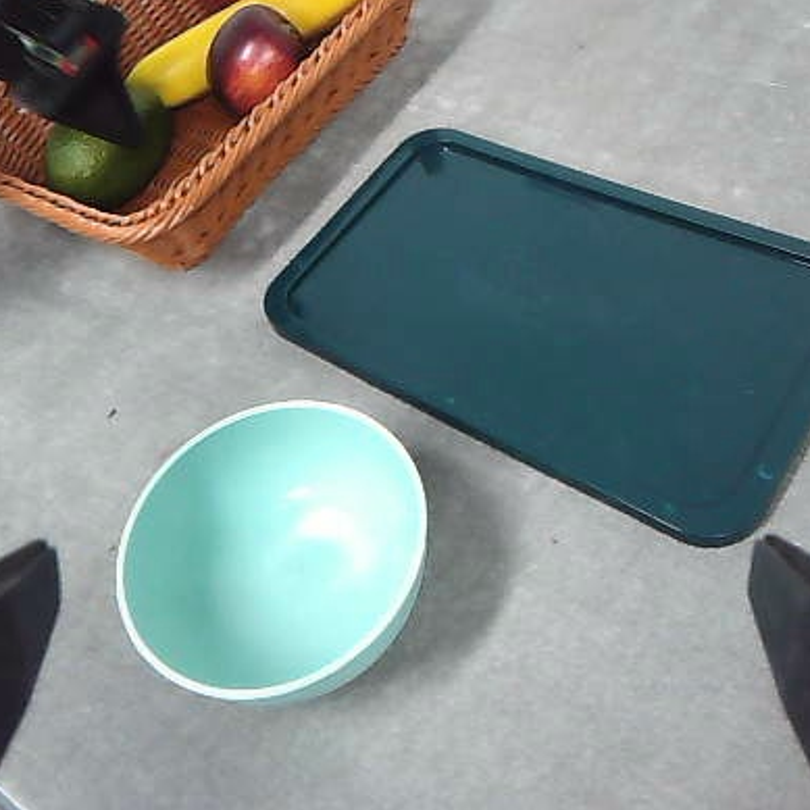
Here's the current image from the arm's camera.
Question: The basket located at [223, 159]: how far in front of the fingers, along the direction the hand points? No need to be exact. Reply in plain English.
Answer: Along the gripper's pointing direction, the basket located at [223, 159] lies ahead of the fingertips by 38 centimeters.

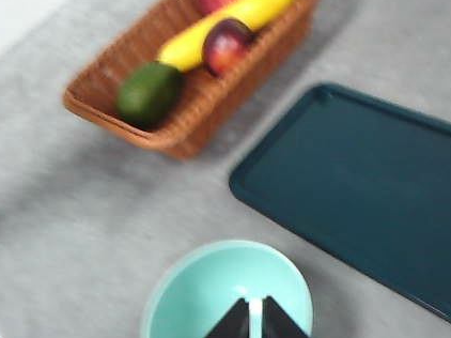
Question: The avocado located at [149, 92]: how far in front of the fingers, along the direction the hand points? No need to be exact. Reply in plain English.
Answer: Along the gripper's pointing direction, the avocado located at [149, 92] lies ahead of the fingertips by 41 centimeters.

